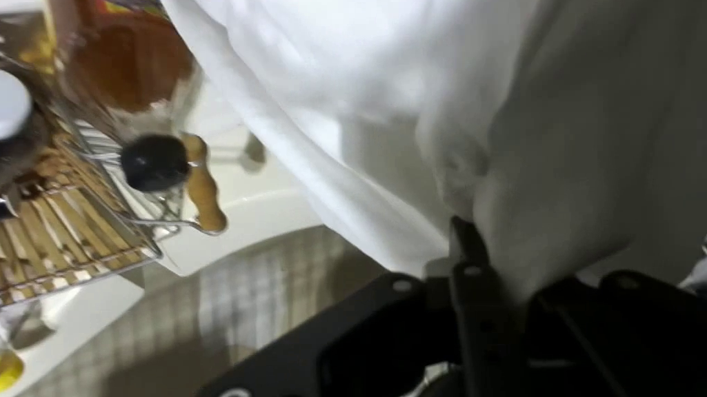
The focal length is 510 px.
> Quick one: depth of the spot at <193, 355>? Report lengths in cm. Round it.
77 cm
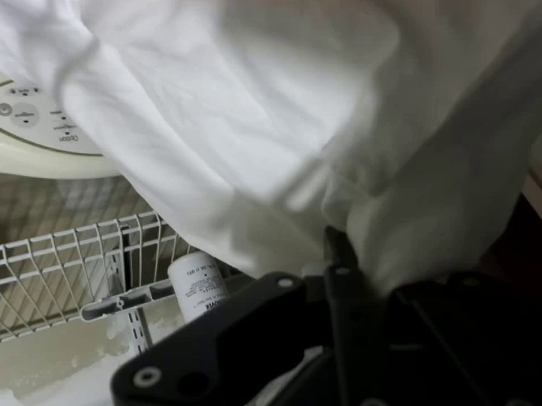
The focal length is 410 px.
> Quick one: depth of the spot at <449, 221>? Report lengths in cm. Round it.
13 cm
